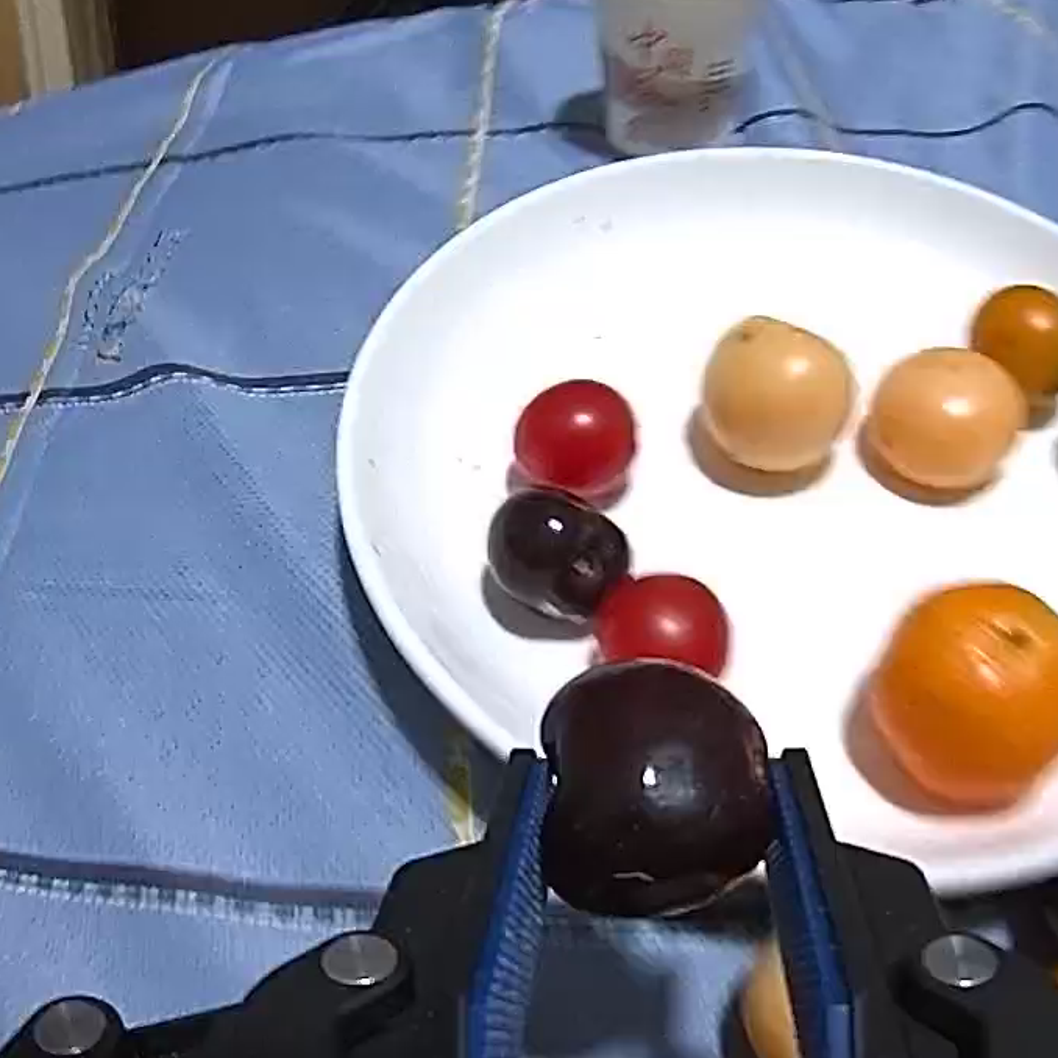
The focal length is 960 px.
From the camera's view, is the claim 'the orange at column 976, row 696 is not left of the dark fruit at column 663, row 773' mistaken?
no

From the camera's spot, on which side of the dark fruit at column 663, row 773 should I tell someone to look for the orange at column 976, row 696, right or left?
right

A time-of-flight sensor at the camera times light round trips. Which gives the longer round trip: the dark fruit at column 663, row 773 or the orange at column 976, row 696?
the orange

